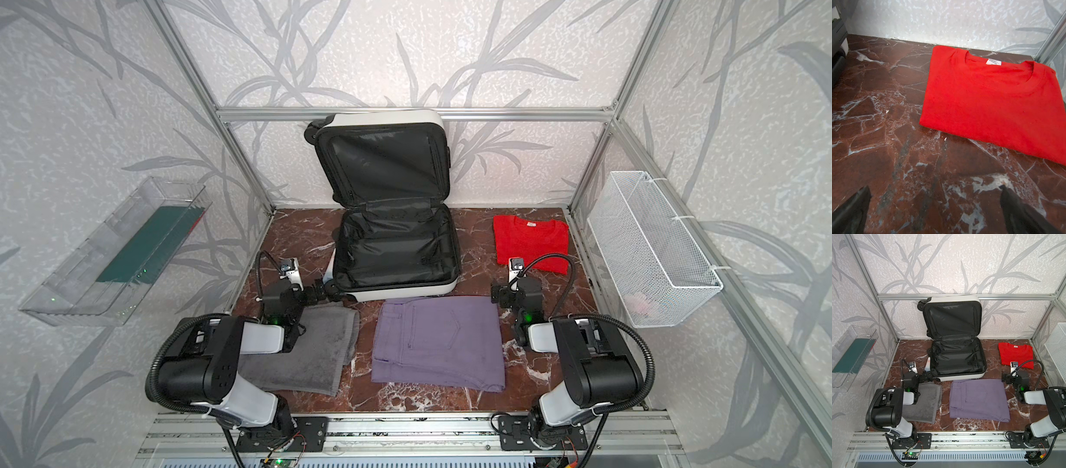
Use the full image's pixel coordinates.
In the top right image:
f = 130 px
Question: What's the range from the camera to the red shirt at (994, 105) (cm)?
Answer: That's 23.7 cm.

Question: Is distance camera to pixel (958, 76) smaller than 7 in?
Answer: No

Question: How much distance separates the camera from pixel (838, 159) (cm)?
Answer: 14.8 cm or so.

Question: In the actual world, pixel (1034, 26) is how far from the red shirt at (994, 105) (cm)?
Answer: The distance is about 30.8 cm.

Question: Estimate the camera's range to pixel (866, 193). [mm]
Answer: Pixel (866, 193) sits about 83 mm away.

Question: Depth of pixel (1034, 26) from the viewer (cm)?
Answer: That's 39.5 cm.

